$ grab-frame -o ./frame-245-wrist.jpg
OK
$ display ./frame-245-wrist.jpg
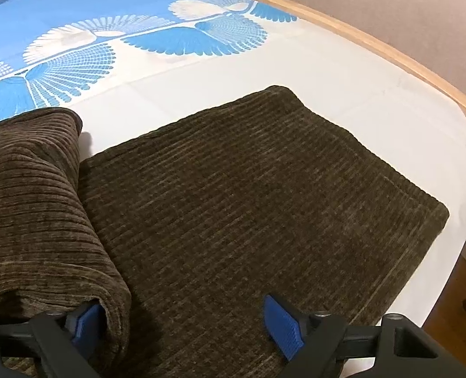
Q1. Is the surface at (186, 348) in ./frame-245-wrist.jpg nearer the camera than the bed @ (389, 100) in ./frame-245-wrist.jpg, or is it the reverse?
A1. Out of the surface at (186, 348) in ./frame-245-wrist.jpg and the bed @ (389, 100) in ./frame-245-wrist.jpg, closest to the camera is the surface at (186, 348) in ./frame-245-wrist.jpg.

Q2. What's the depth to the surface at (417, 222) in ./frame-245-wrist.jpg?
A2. The camera sees the surface at (417, 222) in ./frame-245-wrist.jpg at a depth of 26.1 cm.

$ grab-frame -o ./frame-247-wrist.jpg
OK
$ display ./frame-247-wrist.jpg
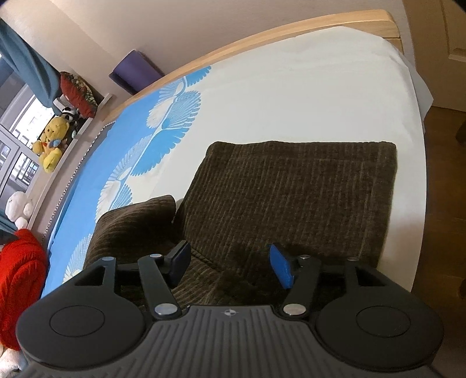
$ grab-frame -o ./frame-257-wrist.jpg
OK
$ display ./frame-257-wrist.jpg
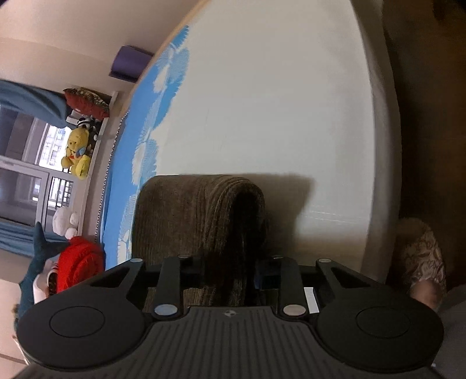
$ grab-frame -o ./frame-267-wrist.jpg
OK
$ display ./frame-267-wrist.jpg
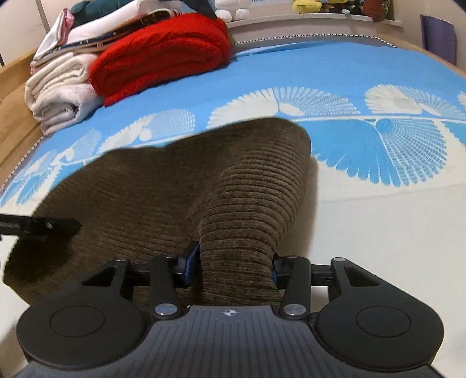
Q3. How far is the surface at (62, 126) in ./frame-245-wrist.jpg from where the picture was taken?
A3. The z-distance from the camera to the surface at (62, 126) in ./frame-245-wrist.jpg is 24.5 cm.

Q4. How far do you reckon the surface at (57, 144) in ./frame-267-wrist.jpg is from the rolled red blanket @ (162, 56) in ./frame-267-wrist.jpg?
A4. The vector from the surface at (57, 144) in ./frame-267-wrist.jpg to the rolled red blanket @ (162, 56) in ./frame-267-wrist.jpg has a length of 58.5 cm.

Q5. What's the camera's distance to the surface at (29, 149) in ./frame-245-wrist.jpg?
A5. The camera depth at the surface at (29, 149) in ./frame-245-wrist.jpg is 19.5 cm.

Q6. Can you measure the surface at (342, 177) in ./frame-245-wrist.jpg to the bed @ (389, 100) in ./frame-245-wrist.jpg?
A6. Going straight from the surface at (342, 177) in ./frame-245-wrist.jpg to the bed @ (389, 100) in ./frame-245-wrist.jpg covers 23.1 cm.

